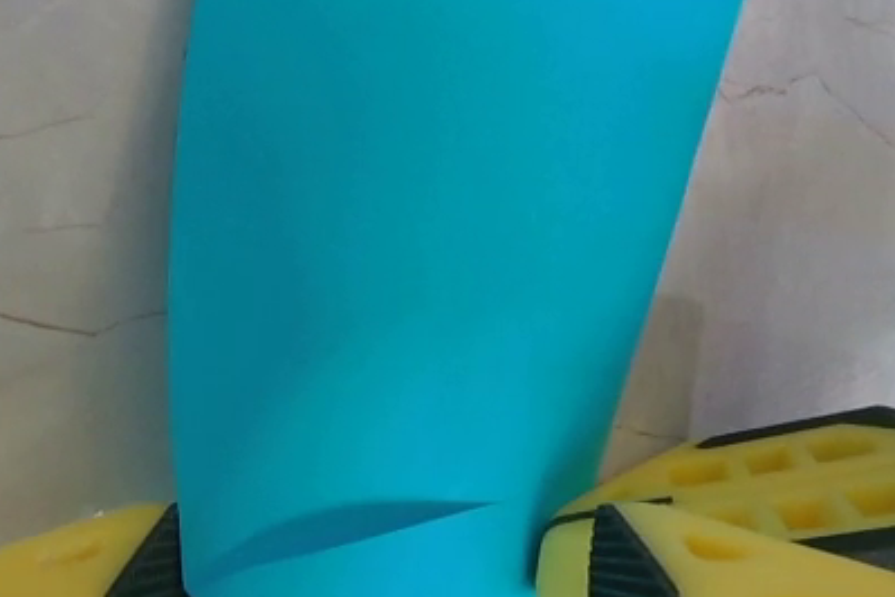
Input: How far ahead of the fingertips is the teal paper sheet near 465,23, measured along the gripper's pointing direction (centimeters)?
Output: About 5.1 centimeters.
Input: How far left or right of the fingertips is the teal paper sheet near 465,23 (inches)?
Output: Estimate: 0.4 inches right.
